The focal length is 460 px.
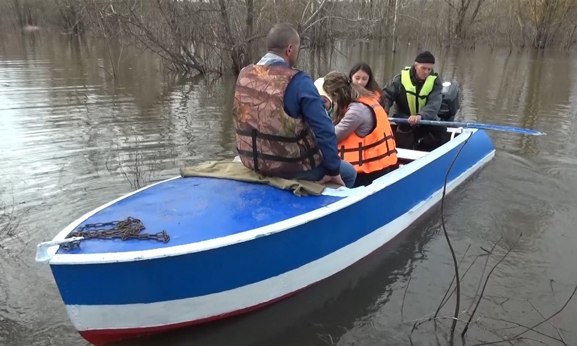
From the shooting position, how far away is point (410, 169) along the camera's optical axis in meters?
4.11

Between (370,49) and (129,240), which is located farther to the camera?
(370,49)

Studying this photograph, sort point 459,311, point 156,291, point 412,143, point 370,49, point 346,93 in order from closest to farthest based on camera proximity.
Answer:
point 156,291 < point 459,311 < point 346,93 < point 412,143 < point 370,49

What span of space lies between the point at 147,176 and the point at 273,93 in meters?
2.99

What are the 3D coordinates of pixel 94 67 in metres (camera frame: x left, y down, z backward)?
(6.08, -3.30, -14.52)

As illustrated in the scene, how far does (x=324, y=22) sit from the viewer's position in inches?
594

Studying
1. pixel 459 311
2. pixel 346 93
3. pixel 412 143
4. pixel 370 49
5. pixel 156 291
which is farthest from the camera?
pixel 370 49

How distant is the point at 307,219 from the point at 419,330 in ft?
3.51

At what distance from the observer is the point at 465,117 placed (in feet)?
29.3

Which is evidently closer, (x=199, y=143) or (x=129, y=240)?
(x=129, y=240)

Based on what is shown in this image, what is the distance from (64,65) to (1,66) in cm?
175

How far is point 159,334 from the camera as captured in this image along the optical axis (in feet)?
9.52

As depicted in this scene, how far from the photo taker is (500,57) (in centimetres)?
1992

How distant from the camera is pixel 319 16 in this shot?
14.0 m

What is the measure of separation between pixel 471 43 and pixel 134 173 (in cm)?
2243

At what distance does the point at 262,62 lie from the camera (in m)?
3.14

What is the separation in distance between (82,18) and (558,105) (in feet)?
61.0

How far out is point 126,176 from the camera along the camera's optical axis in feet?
18.0

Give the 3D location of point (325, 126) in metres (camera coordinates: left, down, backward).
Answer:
(-0.26, -0.32, -3.18)

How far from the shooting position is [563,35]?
2264 centimetres

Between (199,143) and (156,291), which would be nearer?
(156,291)

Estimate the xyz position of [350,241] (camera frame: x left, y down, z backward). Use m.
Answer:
(-0.48, 0.53, -3.57)

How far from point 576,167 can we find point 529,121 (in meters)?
2.83
